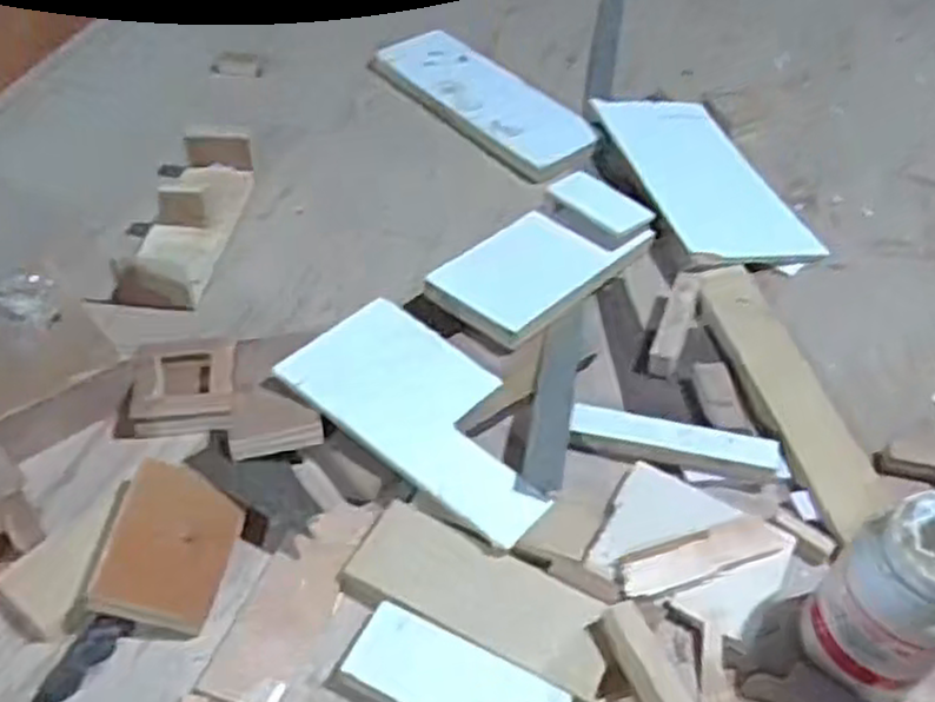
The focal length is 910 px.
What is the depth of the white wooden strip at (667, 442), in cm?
65.3
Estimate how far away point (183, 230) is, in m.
0.784
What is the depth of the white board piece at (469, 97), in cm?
96.2
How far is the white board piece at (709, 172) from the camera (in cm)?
86.9
